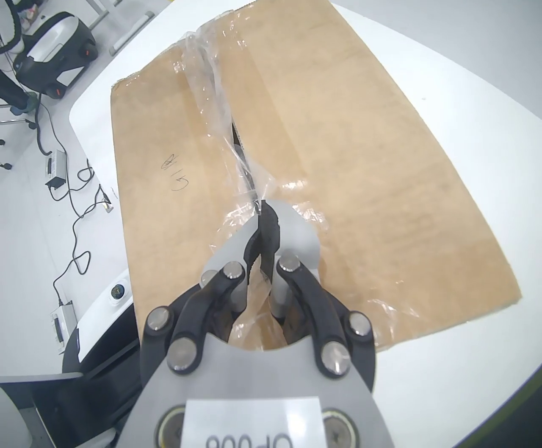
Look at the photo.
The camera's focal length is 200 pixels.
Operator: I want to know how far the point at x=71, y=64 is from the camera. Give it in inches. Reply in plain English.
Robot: 58.5 inches or so.
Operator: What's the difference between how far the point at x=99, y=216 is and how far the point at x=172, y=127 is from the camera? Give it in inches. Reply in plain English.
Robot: My estimate is 40.6 inches.
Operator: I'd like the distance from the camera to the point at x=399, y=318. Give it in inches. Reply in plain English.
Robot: Somewhere near 4.1 inches.
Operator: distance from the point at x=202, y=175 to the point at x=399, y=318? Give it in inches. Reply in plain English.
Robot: About 6.3 inches, straight-line.
